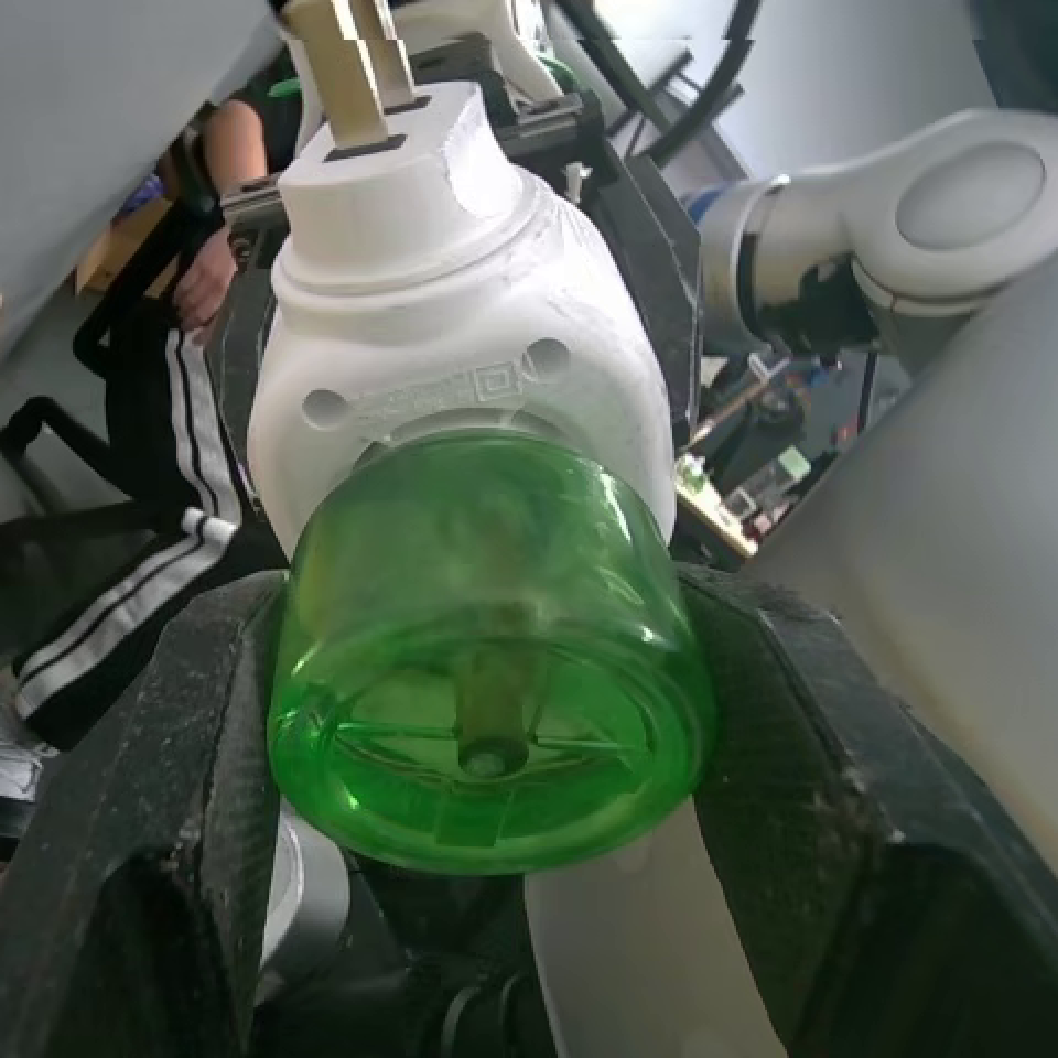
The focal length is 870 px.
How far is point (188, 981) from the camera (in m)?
0.061
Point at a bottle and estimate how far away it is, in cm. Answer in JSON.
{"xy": [472, 662], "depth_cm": 7.6}
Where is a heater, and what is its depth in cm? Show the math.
Location: (450, 331)
Edges: (444, 85), (502, 871)
Size in the image = sqrt((502 - 444)^2 + (871 - 85)^2) = 788 px
True size: about 9.3 cm
Depth = focal length * true size / size in the image = 870 * 9.3 / 788 = 10.3 cm
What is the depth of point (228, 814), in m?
0.065
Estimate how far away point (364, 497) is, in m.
0.088
